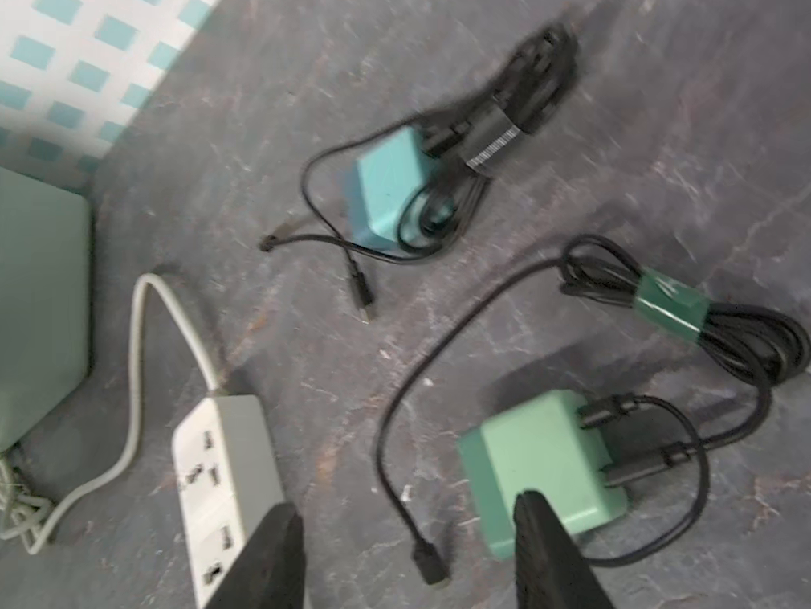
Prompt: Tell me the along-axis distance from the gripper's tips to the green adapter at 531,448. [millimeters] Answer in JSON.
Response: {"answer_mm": 74}

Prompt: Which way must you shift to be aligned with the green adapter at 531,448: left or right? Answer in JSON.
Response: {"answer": "right"}

